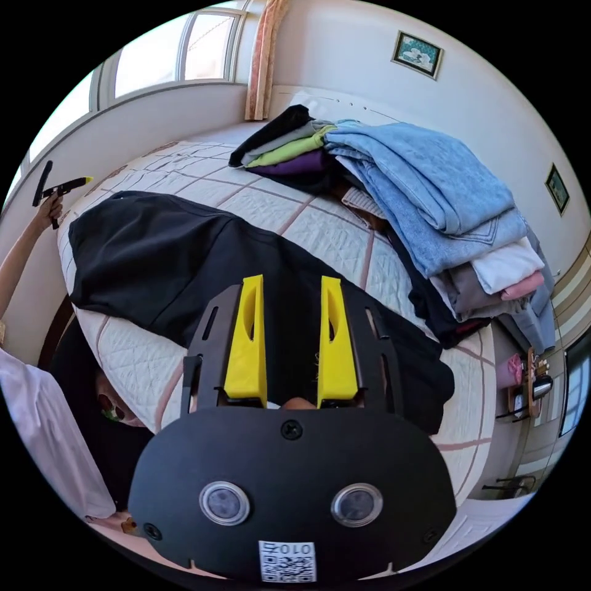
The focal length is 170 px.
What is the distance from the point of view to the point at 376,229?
1.268 ft

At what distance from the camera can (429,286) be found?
267 millimetres

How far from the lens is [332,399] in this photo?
61 mm

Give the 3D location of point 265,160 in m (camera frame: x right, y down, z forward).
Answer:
(-0.096, -0.429, 0.418)

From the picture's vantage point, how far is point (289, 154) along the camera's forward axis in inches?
14.43

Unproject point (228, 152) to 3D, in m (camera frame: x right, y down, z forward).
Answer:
(-0.311, -0.684, 0.576)

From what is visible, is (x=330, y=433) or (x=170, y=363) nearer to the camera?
(x=330, y=433)

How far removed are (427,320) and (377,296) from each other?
11.8 centimetres

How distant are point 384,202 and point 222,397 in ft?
1.145

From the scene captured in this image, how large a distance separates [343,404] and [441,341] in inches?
12.36

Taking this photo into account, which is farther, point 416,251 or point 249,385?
point 416,251

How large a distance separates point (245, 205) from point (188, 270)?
235 mm

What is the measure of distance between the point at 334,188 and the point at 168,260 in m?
0.410

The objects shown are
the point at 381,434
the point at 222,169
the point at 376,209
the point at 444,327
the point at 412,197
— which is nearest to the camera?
the point at 381,434

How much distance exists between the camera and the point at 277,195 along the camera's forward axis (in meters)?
0.401

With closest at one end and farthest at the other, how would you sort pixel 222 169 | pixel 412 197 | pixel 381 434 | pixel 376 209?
pixel 381 434
pixel 412 197
pixel 376 209
pixel 222 169

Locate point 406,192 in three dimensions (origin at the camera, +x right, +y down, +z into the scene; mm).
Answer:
(153, -153, 183)

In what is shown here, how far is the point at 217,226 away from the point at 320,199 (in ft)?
1.009

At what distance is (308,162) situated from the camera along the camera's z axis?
1.138 ft

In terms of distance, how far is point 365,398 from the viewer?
0.190 ft

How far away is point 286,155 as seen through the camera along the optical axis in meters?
0.373

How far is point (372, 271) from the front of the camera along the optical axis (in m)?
0.315

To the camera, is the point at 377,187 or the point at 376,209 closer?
the point at 377,187
